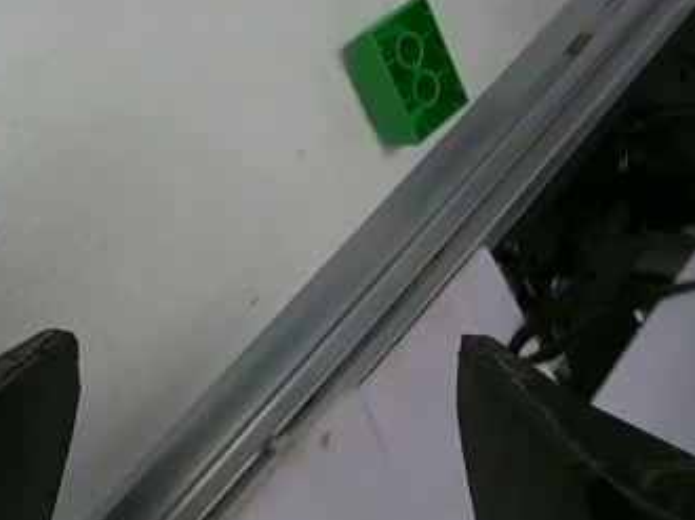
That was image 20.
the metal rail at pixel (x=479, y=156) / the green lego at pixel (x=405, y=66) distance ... 7.5 cm.
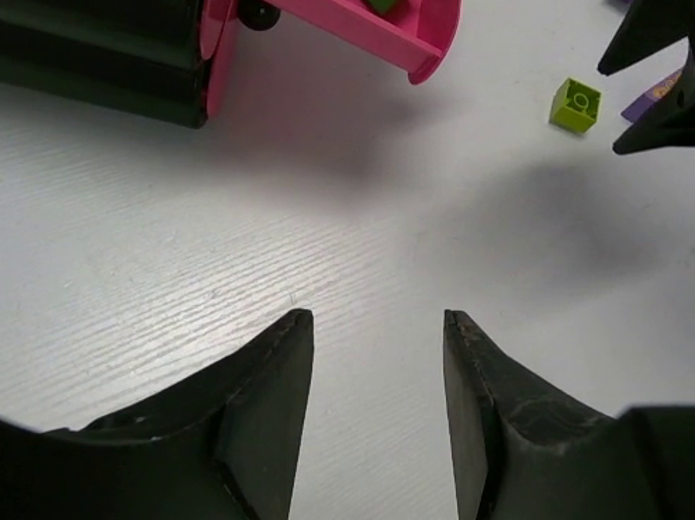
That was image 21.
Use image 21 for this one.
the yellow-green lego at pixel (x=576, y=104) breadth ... 3.8 cm.
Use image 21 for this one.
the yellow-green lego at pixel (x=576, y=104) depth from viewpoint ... 44.7 cm.
